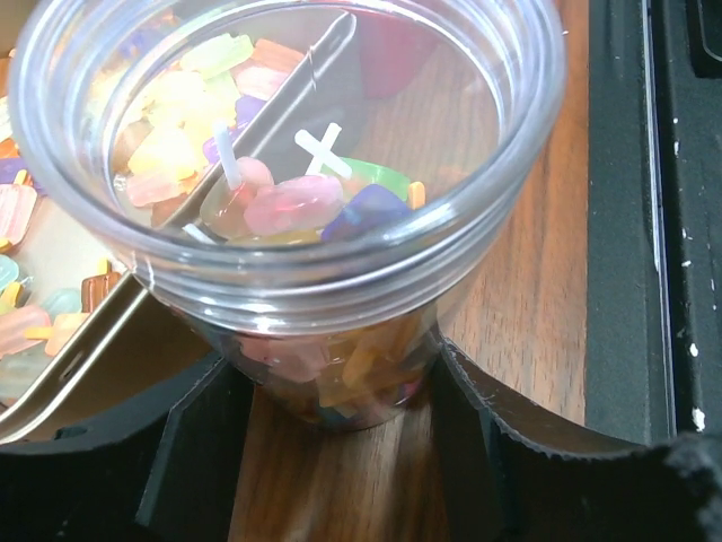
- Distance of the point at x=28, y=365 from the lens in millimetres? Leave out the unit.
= 153
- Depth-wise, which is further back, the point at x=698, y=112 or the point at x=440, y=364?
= point at x=698, y=112
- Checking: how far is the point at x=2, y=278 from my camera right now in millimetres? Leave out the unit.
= 173
